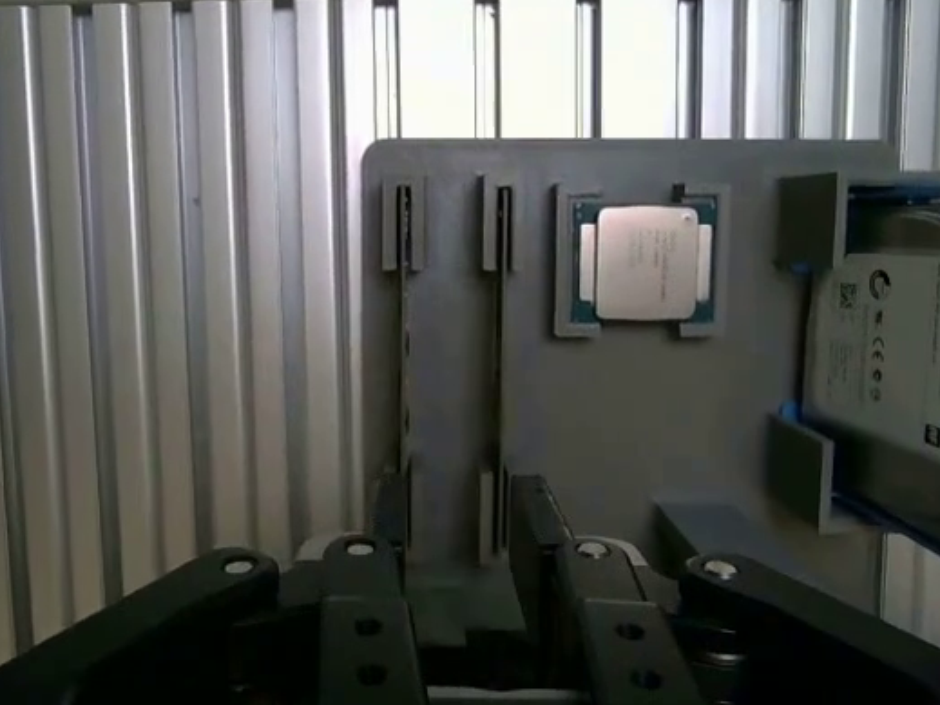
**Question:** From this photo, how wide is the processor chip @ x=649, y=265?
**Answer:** Roughly 4 cm

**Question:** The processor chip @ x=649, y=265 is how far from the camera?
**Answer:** Roughly 26 cm

